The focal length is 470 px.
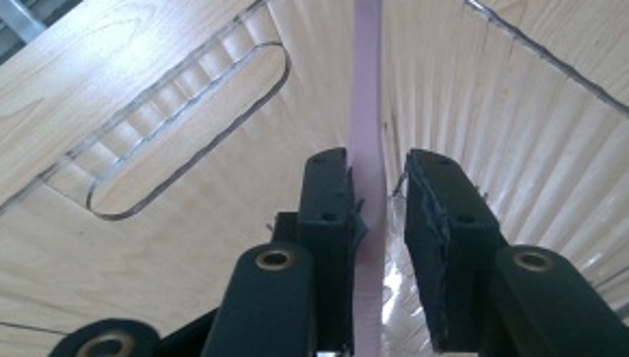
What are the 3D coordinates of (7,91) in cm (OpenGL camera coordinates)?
(-17.3, 4.8, -27.8)

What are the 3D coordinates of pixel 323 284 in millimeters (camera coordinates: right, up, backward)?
(2, -18, -79)

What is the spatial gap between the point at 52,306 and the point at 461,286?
0.637ft

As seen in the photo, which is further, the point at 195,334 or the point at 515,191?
the point at 515,191

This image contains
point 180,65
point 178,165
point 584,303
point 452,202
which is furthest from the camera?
point 180,65

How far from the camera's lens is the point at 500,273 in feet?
0.23

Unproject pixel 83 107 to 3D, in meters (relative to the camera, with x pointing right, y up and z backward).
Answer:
(-0.123, 0.038, -0.261)

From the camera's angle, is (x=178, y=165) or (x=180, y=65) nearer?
(x=178, y=165)

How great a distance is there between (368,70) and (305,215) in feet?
0.12

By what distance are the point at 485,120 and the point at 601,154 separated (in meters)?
0.05

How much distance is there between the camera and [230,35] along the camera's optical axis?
0.26 meters

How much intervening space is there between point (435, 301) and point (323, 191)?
0.03 meters

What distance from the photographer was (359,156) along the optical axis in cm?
9.8

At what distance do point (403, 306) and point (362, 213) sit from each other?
88 mm

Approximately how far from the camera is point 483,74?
0.21 meters

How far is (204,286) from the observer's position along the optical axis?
0.648ft

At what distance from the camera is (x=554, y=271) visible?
0.224 ft

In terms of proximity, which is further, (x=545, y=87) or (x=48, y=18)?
(x=48, y=18)

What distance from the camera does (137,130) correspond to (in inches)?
9.63

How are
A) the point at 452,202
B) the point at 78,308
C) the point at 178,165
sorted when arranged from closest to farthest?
the point at 452,202 → the point at 78,308 → the point at 178,165

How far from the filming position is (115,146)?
24.3 cm

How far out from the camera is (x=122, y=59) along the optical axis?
0.27 metres

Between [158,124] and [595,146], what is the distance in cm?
20.3
